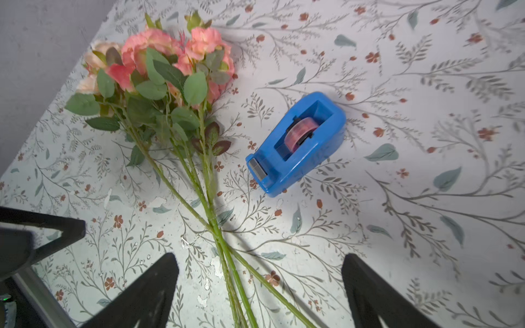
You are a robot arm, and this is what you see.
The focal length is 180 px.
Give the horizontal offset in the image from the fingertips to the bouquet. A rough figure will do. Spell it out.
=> Left one hundred fifty-two millimetres
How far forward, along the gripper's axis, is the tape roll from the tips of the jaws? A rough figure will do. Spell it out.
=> One hundred seventeen millimetres
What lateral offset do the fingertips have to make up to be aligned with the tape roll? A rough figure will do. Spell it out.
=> Right forty-five millimetres
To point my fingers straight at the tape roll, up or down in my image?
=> Up
